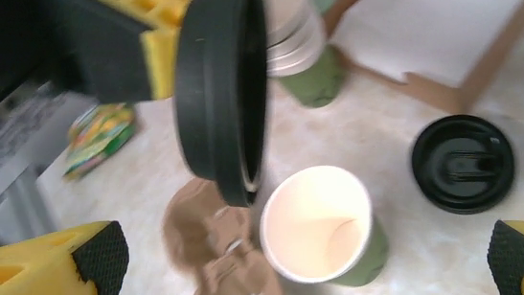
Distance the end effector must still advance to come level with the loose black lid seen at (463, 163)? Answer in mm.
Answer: Around 219 millimetres forward.
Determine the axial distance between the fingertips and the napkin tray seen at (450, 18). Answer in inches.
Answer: Roughly 14.3 inches ahead of the tips.
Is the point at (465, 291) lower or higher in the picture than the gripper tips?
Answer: In the picture, the point at (465, 291) appears lower than the gripper tips.
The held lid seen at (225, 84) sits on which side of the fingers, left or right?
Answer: The held lid seen at (225, 84)? left.
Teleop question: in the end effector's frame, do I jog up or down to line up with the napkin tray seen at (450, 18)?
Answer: To aim directly at the napkin tray seen at (450, 18), the end effector must shift, in its own frame, down.
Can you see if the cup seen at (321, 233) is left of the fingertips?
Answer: no
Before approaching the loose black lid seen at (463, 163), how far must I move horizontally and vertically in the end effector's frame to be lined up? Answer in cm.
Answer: Shift 14.6 centimetres to the right and 13.5 centimetres down.
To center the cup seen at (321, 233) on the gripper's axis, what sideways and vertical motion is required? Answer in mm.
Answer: The in-plane displacement from the gripper axis to the cup seen at (321, 233) amounts to 14 millimetres to the right and 199 millimetres down.
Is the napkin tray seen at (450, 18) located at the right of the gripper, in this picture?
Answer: yes
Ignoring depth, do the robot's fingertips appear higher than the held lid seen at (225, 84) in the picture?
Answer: No.
